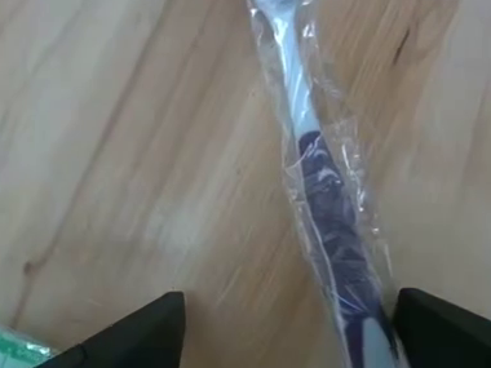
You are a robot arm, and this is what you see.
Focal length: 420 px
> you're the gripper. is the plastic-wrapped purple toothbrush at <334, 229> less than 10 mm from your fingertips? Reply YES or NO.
NO
